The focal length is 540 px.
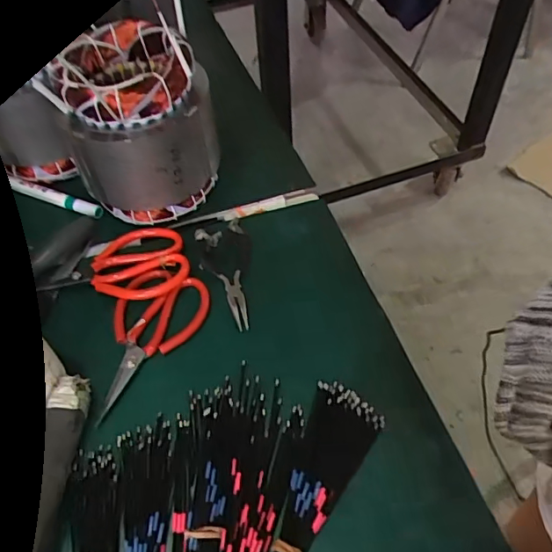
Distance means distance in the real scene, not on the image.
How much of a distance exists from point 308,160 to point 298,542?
1.382 m

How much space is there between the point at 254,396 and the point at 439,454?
0.516 feet

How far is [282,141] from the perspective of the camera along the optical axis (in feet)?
2.117

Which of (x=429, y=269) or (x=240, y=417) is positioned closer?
(x=240, y=417)

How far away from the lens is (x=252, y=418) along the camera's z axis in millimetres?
455

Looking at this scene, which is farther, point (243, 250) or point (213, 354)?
point (243, 250)

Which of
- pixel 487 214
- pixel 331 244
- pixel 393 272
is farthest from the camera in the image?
pixel 487 214

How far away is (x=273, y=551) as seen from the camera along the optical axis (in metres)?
0.384

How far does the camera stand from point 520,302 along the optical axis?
1419 millimetres

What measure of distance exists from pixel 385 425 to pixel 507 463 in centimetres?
77.6

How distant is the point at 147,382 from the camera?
475 mm

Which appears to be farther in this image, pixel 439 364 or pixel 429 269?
pixel 429 269

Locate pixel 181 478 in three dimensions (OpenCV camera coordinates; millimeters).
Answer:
(-75, 161, 429)

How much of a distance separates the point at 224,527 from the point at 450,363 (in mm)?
1004

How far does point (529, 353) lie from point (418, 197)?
1.466m

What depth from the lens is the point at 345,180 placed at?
171.9 centimetres

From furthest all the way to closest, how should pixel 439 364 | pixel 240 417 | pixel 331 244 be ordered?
pixel 439 364 → pixel 331 244 → pixel 240 417

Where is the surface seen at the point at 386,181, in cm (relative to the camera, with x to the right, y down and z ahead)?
(28.4, -24.3, 138.9)

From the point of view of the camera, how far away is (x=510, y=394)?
0.267 m

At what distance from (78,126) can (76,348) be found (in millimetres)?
202

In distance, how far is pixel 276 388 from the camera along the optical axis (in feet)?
1.540

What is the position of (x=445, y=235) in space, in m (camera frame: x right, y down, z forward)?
(0.515, -0.124, 1.643)

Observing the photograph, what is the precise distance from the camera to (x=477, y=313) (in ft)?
4.671
